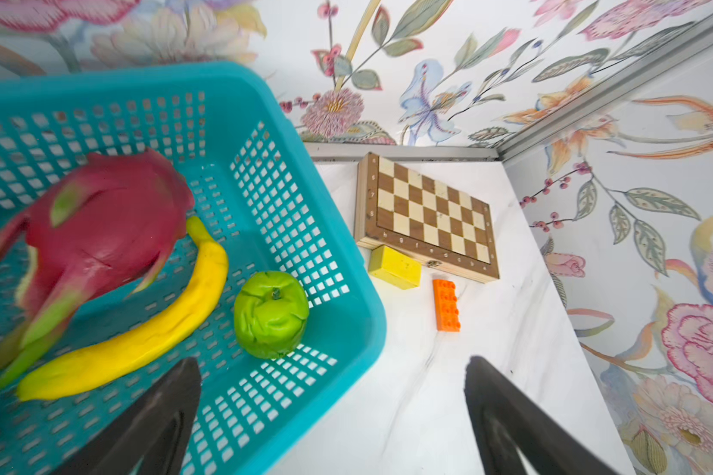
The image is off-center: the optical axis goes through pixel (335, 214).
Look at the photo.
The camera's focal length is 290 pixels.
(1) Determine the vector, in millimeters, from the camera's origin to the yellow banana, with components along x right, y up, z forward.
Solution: (-166, -101, 201)
